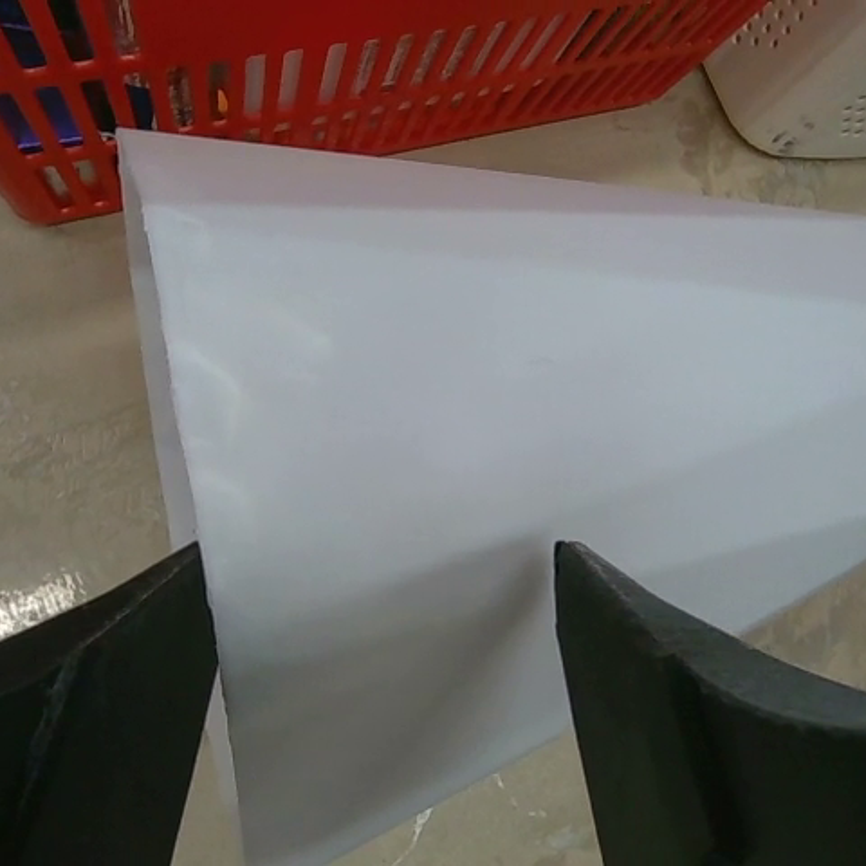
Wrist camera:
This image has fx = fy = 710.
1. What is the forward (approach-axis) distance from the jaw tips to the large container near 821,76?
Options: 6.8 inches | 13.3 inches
13.3 inches
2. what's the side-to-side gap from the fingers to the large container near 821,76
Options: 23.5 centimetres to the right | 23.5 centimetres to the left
23.5 centimetres to the right
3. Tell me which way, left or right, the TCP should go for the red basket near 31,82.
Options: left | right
left
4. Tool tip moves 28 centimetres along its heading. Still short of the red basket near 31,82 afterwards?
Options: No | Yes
No
